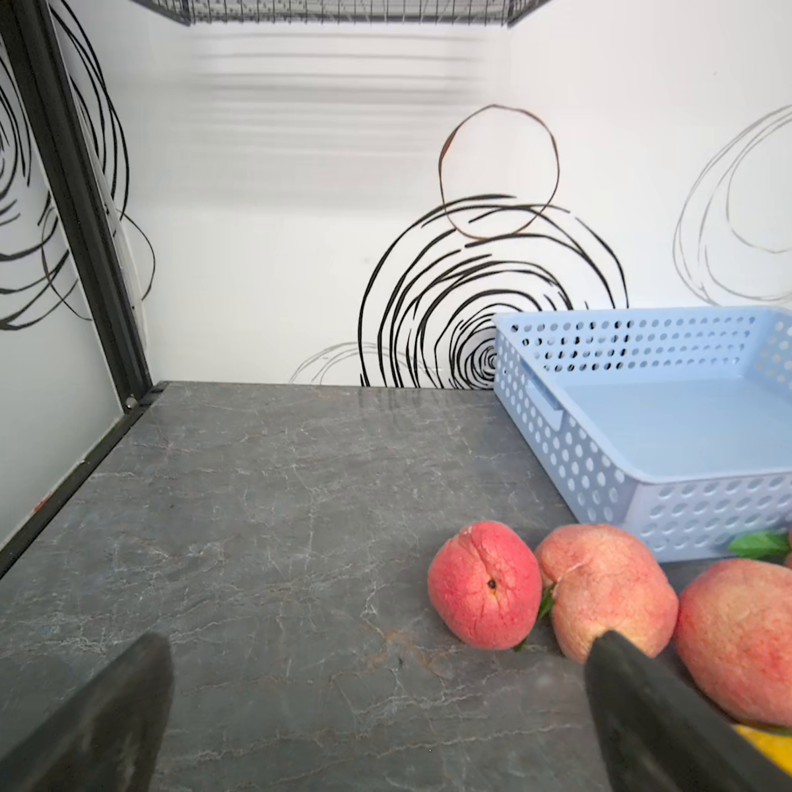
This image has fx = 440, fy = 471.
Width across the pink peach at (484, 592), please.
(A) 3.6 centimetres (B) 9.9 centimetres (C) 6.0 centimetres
(C)
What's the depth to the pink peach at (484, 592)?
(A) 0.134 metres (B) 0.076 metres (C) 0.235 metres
(C)
